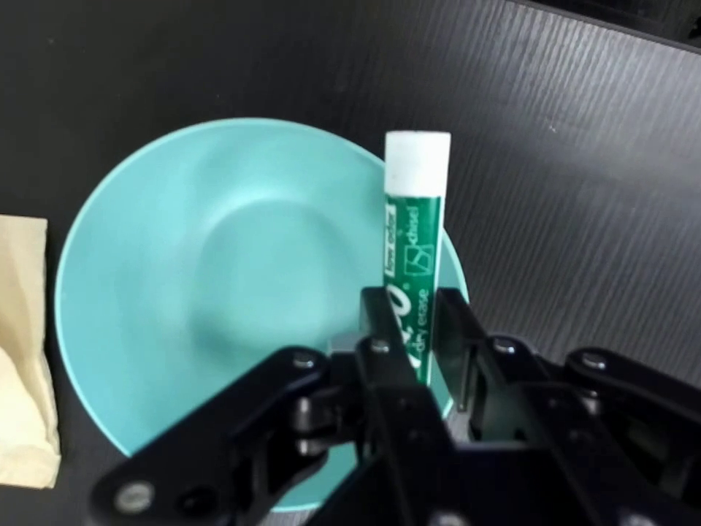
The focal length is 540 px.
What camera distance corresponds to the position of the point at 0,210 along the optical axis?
28.9 cm

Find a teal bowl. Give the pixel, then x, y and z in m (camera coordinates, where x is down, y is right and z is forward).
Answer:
[257, 269], at (0.004, -0.051, 0.291)

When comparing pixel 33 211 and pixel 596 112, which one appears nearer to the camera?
pixel 596 112

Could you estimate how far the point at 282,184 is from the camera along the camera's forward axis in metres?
0.276

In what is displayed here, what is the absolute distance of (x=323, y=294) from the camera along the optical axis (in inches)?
11.52

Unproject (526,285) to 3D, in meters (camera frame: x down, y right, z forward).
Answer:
(0.012, 0.090, 0.284)

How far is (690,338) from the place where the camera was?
28.6 centimetres

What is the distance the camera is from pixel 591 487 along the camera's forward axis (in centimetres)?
7.8

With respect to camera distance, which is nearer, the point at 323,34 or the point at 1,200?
the point at 323,34

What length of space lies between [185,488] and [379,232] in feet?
0.665

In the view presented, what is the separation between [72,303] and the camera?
0.240 meters

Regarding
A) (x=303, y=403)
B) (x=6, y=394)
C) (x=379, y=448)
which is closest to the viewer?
(x=379, y=448)

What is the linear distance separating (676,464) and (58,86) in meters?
0.301

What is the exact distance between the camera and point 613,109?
264mm

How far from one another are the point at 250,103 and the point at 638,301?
0.724 ft

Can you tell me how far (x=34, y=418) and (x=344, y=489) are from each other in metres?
0.299

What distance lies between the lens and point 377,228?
0.273m

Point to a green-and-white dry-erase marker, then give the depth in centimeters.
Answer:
[416, 226], 16.1 centimeters

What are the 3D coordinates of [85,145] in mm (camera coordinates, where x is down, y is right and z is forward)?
(-63, -142, 278)
